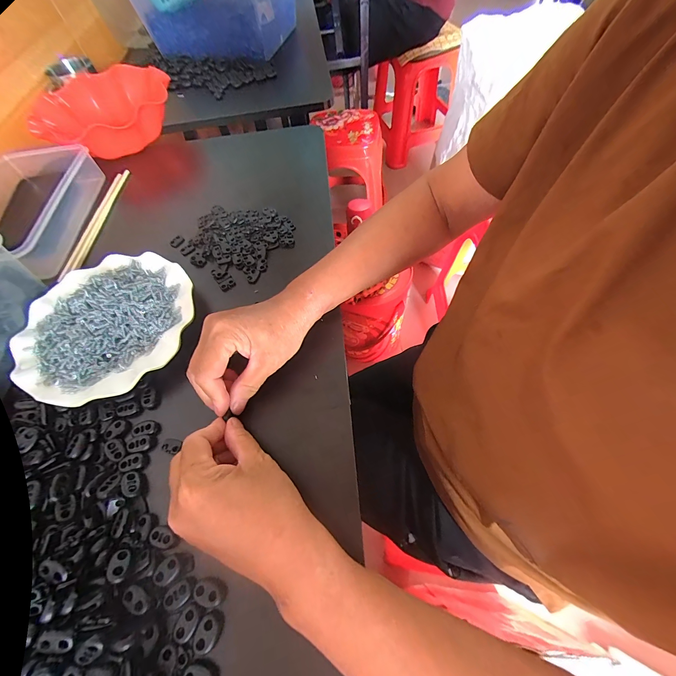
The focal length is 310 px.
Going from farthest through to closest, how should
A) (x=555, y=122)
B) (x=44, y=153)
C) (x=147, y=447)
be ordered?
1. (x=44, y=153)
2. (x=147, y=447)
3. (x=555, y=122)

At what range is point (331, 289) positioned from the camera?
298 mm

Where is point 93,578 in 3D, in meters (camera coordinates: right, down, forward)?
(-0.175, 0.172, 0.223)

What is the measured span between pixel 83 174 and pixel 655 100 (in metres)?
0.713

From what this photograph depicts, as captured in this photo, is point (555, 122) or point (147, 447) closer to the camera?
point (555, 122)

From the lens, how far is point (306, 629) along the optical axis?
18.0cm

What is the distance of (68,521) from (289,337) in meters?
0.226

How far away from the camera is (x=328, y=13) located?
3.602 feet

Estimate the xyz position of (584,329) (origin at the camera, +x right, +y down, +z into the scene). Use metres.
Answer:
(0.145, -0.005, 0.183)

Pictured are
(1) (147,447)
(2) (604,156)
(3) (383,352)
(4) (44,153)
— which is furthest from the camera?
(3) (383,352)

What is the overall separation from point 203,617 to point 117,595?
0.063 meters

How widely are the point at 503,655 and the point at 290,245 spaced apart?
1.337 ft

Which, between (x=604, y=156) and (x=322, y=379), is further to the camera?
(x=322, y=379)

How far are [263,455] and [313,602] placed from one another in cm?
9.5

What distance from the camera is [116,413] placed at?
0.976ft

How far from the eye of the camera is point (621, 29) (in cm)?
17.4

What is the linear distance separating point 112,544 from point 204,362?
15.3cm

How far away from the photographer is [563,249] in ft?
0.668

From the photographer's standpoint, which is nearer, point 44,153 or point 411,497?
point 411,497

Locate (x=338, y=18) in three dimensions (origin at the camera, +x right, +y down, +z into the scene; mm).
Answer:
(2, -1208, 1178)

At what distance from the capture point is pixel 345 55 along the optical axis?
1.202 metres

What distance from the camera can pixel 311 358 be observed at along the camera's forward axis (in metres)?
0.310

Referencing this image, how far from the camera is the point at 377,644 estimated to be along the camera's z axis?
0.553 ft
